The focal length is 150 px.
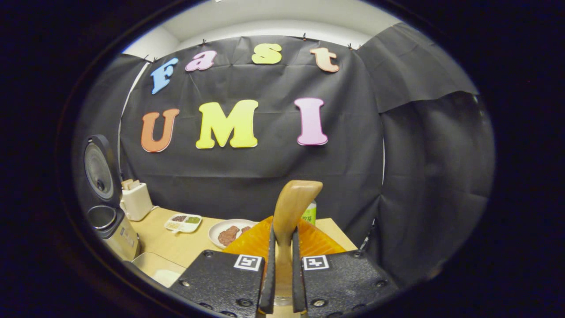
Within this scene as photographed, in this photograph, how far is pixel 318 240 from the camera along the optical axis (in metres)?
0.093

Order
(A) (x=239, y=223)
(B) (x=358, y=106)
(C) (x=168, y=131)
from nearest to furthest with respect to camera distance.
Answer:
1. (A) (x=239, y=223)
2. (C) (x=168, y=131)
3. (B) (x=358, y=106)

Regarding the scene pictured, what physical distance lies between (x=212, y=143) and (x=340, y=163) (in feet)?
2.348

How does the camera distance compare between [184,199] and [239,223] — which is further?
[184,199]

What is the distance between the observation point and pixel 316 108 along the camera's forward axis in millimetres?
740

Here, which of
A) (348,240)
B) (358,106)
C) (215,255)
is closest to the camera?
(215,255)

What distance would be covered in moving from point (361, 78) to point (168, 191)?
60.09 inches

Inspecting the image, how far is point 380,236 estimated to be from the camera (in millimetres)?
647

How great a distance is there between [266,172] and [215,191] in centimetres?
32.1

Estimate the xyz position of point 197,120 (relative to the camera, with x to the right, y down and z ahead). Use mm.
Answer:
(-490, -269, 674)

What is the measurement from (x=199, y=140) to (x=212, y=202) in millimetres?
402

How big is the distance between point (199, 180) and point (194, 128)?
0.334 meters

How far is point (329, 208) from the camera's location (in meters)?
0.731

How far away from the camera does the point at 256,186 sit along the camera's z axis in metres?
0.732

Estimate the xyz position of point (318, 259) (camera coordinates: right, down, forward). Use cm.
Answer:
(2.0, 6.5, 6.2)

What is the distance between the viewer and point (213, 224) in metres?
0.506

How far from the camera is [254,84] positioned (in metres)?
0.724

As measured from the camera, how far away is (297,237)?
0.096 metres

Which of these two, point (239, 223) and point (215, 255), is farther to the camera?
point (239, 223)

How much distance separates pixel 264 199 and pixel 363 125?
752 mm

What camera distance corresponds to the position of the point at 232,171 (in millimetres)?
723

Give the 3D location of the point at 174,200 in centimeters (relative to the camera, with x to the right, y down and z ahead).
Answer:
(-67.0, 27.1, 64.6)
